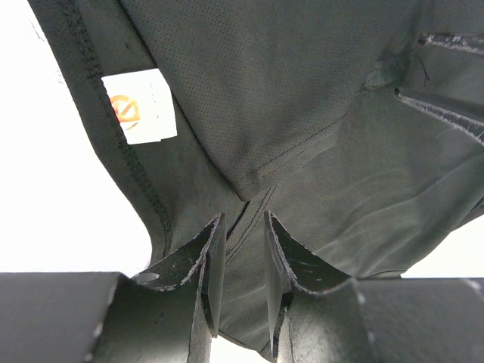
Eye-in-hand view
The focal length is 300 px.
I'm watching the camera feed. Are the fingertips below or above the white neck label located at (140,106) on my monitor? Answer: The fingertips appear below the white neck label located at (140,106) in the picture.
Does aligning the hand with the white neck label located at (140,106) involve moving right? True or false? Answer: false
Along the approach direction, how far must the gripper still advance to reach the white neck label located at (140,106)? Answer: 26 mm along the approach axis.
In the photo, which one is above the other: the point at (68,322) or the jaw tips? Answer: In the photo, the jaw tips are above the point at (68,322).
